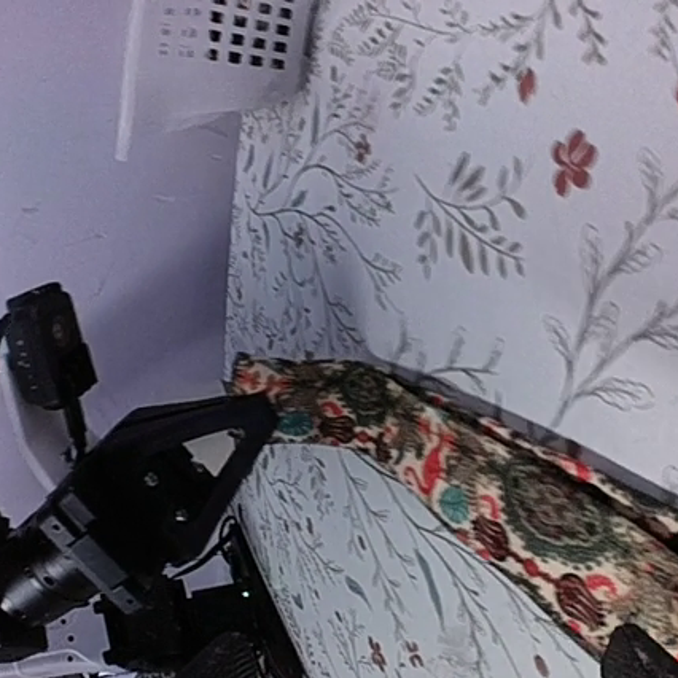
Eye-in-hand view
Compute the distance along the gripper's forward axis from the finger tips to the dark brown floral fabric necktie at (x=603, y=557). Use millimeters. Answer in a sentence.
=> Projected onto the approach axis, the distance from the fingertips to the dark brown floral fabric necktie at (x=603, y=557) comes to 27 mm.
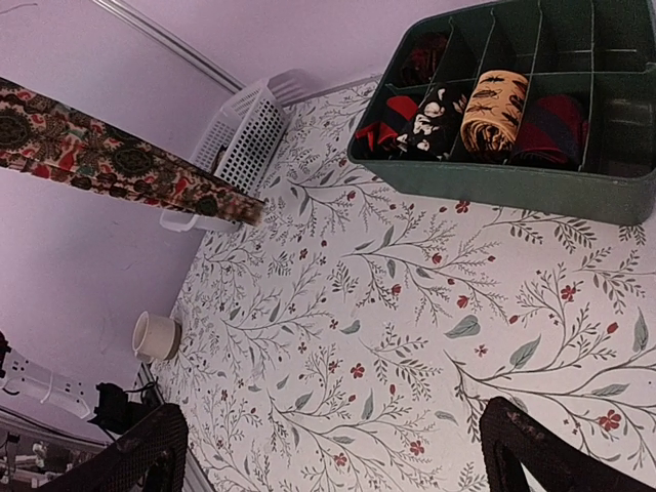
Compute the distance along the gripper's forward axis from the finger tips to the green tray at (x=611, y=62). Use millimeters. Answer in a sentence.
=> Projected onto the approach axis, the distance from the fingertips to the green tray at (x=611, y=62) comes to 243 mm.
